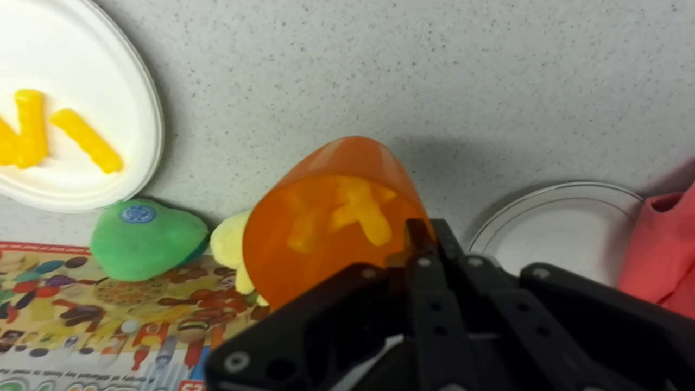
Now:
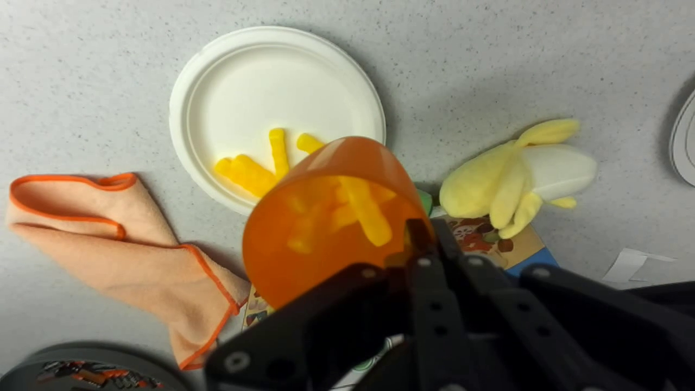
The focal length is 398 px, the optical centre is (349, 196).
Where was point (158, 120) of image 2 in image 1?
out of view
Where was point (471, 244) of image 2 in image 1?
[228, 298]
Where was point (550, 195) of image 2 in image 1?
hidden
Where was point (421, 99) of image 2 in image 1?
[218, 121]
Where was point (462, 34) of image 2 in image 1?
[273, 67]
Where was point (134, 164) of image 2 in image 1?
out of view
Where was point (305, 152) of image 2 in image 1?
[67, 131]
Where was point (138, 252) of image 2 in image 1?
out of view
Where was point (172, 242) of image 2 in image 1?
out of view
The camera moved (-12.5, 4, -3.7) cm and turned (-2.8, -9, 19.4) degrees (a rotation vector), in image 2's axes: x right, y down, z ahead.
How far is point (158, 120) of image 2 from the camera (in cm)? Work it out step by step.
Same point in image 1: out of view, so can't triangulate
Estimated depth ≈ 33.8 cm
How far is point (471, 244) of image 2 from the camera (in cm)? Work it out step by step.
Same point in image 1: (228, 298)
Lens distortion: small
Corrected for the turn = (228, 298) rotated by (2.8, 9, -19.4) degrees = (329, 298)
Disparity in x = 329 - 471 = -142 px
Pixels from centre = 329 - 349 = -20 px
Depth = (focal length · move right - pixels from centre · move ahead) / disparity = (398 · (-12.5) - (-20) · (-3.7)) / (-142) = (-4975 - 74) / (-142) = -5049 / (-142) = 35.6 cm
